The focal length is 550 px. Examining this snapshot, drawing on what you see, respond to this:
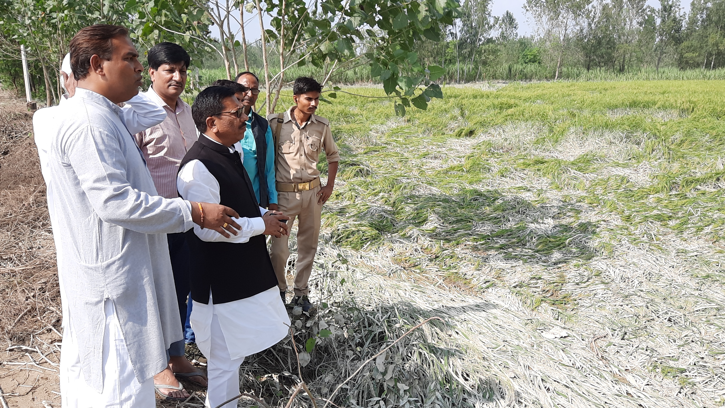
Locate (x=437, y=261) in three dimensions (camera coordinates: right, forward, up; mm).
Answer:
(684, 4944, -518)

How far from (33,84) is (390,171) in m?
22.1

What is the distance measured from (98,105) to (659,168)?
736 cm

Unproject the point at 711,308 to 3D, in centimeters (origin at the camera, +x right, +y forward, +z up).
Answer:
(244, 374, -73)

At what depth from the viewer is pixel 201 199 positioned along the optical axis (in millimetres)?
2115

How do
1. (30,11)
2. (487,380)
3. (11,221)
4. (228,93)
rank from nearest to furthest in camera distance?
(228,93), (487,380), (11,221), (30,11)

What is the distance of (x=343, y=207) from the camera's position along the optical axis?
637 cm

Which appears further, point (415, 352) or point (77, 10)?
point (77, 10)

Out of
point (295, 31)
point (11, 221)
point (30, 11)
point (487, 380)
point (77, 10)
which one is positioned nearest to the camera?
point (487, 380)

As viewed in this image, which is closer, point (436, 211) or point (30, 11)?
point (436, 211)

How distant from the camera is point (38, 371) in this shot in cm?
302

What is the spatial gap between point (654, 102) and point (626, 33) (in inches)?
1602

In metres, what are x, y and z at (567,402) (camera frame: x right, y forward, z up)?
(0.99, 2.61, -0.95)

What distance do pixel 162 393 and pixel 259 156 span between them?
139cm

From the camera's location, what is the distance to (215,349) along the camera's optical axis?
226cm

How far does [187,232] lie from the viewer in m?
2.49

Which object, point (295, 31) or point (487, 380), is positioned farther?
point (295, 31)

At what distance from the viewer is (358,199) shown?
6662 mm

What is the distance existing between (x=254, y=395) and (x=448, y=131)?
8921 mm

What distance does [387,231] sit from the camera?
18.5ft

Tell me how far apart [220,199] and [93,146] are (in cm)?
58

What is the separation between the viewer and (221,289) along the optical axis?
2185 mm

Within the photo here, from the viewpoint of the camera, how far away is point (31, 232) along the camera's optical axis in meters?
5.14
